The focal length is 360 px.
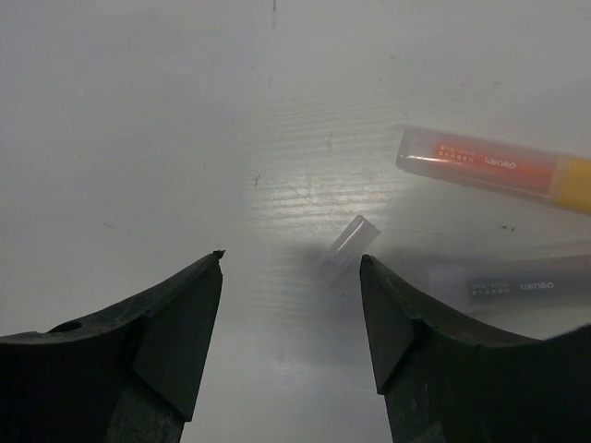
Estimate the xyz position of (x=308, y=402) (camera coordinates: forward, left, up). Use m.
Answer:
(0.217, -0.003, -0.111)

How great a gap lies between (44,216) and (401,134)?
10.32 inches

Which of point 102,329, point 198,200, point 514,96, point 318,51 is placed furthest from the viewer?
point 198,200

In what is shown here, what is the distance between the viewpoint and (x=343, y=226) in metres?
0.210

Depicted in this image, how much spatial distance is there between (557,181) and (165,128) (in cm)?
22.7

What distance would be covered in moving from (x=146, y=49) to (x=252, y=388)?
0.235m

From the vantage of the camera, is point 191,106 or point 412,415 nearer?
point 412,415

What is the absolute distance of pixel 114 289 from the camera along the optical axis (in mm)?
253

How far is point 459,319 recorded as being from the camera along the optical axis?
8.3cm

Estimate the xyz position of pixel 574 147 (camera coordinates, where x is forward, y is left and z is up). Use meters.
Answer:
(0.178, -0.135, 0.036)

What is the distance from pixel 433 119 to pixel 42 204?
280mm

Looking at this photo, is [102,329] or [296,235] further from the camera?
[296,235]

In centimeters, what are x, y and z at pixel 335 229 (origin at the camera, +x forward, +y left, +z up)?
(21.1, -1.9, -0.6)

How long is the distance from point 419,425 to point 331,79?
184 millimetres

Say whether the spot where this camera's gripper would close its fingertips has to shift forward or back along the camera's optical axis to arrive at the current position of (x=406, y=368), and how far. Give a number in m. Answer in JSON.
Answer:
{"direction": "back", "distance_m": 0.067}

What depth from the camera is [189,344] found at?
0.356 feet

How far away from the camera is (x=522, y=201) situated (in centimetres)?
18.5

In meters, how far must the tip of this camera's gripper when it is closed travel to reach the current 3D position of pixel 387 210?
0.079

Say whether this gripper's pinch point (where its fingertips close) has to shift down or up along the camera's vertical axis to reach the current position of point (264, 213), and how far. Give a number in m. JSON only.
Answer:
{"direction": "up", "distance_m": 0.022}

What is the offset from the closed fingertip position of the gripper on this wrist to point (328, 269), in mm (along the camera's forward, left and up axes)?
(63, -20, -10)

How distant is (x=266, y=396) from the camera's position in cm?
22.4

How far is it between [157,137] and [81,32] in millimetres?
102

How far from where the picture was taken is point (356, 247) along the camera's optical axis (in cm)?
20.8

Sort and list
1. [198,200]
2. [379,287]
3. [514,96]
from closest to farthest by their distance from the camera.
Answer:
[379,287] < [514,96] < [198,200]

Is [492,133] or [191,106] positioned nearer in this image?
[492,133]

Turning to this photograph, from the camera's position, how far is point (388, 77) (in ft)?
0.663

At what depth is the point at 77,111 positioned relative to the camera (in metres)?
0.261
